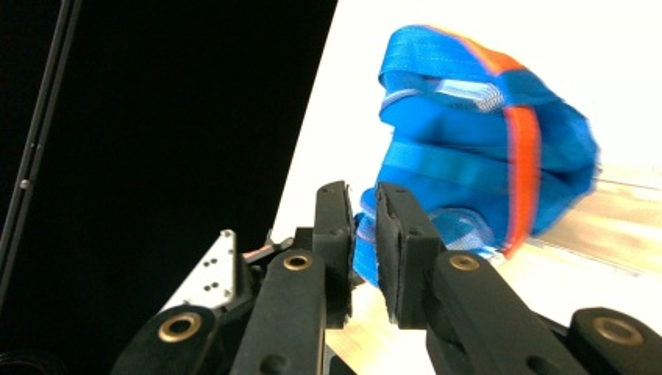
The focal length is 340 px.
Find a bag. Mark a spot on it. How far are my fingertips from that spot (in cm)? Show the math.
Where the fingertips would meet: at (357, 207), depth ~ 11.2 cm
Bag: at (483, 147), depth ~ 17.8 cm
Ahead = object depth - fingertip depth = 17.8 - 11.2 = 6.6 cm
Right of the fingertips ~ 7.1 cm
Down from the fingertips ~ -2.7 cm
Straight-line distance = sqrt(ahead**2 + right**2 + down**2) = sqrt(6.6**2 + 7.1**2 + (-2.7)**2) = 10.1 cm
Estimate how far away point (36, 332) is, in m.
1.047
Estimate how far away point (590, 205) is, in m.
0.264
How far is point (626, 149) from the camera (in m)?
0.255
